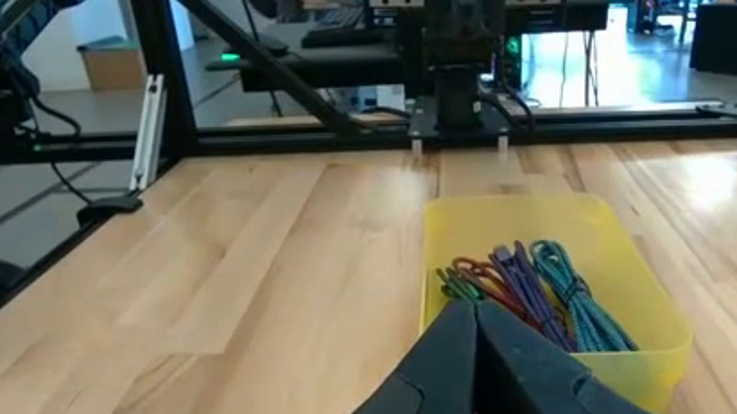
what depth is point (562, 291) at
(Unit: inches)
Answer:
13.9 inches
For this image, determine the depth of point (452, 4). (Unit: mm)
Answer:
511 millimeters
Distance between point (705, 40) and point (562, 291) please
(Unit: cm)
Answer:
517.7 centimeters
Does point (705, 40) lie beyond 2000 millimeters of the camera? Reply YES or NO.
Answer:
YES
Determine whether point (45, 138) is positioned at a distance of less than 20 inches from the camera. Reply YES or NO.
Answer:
NO
